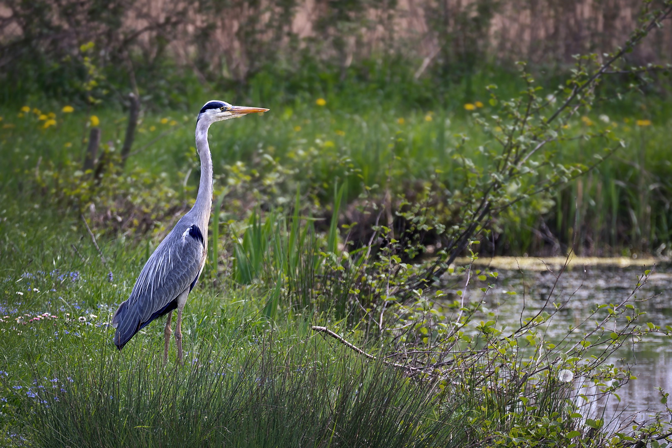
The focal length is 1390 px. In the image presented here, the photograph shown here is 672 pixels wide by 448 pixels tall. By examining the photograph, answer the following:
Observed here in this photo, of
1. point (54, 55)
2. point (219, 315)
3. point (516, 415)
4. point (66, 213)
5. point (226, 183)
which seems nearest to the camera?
point (516, 415)

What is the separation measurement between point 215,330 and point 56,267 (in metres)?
1.88

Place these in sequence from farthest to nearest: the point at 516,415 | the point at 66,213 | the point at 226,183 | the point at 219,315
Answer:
the point at 226,183 > the point at 66,213 > the point at 219,315 > the point at 516,415

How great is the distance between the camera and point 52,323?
759 centimetres

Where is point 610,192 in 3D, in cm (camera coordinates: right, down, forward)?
(316, -36, 1605)

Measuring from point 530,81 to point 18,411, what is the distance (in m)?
4.46

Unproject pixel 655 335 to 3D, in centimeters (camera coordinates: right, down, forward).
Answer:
(276, 96, 1203)

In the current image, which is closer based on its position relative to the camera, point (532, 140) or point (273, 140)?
point (532, 140)

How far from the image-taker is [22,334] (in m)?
7.19

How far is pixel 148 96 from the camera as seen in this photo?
821 inches

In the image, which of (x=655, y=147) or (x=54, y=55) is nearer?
(x=655, y=147)

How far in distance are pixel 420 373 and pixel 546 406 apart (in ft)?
2.06

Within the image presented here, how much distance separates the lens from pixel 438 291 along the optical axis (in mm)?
7805

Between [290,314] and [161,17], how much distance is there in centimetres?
1980

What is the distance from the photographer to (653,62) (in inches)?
1035

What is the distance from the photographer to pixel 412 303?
10523 millimetres

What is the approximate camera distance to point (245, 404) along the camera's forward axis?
211 inches

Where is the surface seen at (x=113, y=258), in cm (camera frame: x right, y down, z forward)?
(-167, 26, 1043)

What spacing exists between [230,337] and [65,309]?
3.51 ft

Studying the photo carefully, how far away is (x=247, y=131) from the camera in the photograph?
18969 millimetres

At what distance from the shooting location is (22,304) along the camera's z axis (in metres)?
8.15

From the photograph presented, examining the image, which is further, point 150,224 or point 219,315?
point 150,224

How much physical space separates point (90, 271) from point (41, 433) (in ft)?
13.9
